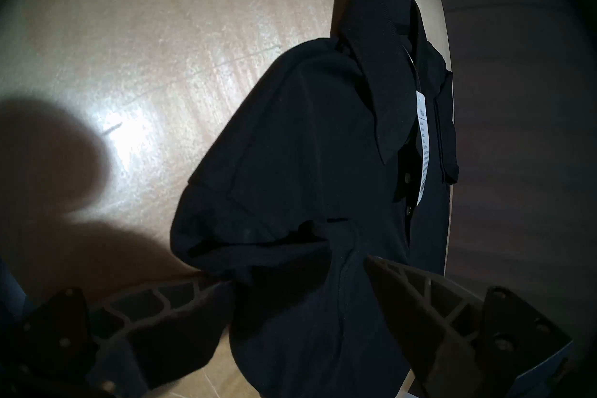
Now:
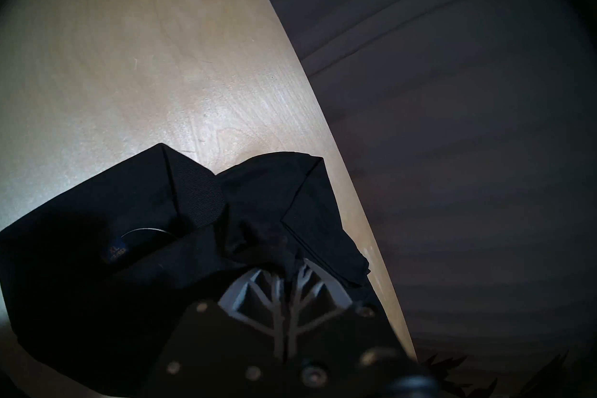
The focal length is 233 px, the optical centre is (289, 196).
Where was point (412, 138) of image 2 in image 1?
[474, 104]
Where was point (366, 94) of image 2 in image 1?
hidden
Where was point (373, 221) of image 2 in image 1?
hidden
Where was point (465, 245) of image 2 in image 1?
[490, 214]
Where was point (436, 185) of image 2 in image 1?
[482, 153]
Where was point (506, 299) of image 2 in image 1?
[509, 274]
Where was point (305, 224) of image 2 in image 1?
[443, 112]
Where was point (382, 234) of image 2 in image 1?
hidden
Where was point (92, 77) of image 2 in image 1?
out of view
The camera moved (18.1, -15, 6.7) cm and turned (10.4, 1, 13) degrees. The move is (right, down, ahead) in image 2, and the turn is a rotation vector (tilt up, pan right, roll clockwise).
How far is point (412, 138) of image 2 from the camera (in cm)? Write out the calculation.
Same point in image 1: (474, 104)
Lens distortion: too large to triangulate
Depth by eye ≈ 80.7 cm
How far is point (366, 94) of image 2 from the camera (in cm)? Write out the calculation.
Same point in image 1: hidden, so can't triangulate
Depth by eye ≈ 81.9 cm
